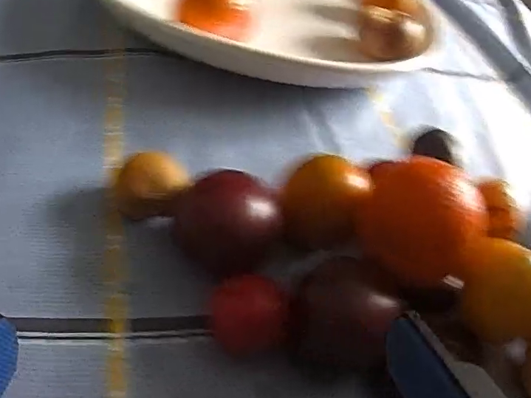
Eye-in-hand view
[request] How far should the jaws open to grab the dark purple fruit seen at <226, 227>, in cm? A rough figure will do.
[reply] I'd say 4 cm.
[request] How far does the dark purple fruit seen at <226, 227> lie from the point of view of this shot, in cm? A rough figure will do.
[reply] About 15 cm from the camera.
